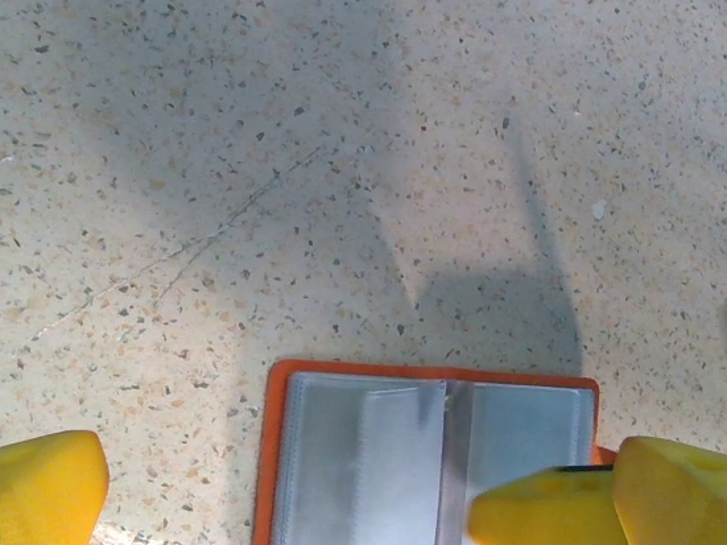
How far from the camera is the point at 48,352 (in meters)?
0.172

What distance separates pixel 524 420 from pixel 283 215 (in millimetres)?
132

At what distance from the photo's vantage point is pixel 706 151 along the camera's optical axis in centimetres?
27.4

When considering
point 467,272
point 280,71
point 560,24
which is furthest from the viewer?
point 560,24

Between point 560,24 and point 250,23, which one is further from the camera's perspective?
point 560,24

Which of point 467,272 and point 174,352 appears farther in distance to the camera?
point 467,272

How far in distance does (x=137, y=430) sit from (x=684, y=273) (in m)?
0.265

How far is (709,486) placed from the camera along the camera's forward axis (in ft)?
0.234

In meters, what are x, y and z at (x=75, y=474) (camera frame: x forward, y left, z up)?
(0.083, 0.048, -0.033)

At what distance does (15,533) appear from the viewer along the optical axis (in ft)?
0.226

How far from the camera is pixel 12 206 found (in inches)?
6.70

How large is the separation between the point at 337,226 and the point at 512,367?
0.101 m

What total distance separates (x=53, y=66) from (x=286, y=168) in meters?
0.088

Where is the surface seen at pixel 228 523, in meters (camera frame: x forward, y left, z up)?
(0.189, 0.050, -0.093)

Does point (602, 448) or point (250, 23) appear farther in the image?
point (602, 448)

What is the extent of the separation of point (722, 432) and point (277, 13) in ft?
0.974

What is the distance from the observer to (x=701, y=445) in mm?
265

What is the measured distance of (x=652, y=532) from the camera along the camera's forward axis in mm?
83

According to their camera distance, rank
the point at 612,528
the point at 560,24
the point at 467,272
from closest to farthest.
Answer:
the point at 612,528 → the point at 467,272 → the point at 560,24

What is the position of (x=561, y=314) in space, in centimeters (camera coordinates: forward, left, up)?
(24.0, -9.2, -2.0)

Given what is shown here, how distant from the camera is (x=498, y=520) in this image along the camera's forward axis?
0.577 ft

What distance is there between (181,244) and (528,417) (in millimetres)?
158

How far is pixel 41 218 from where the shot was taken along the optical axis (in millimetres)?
173
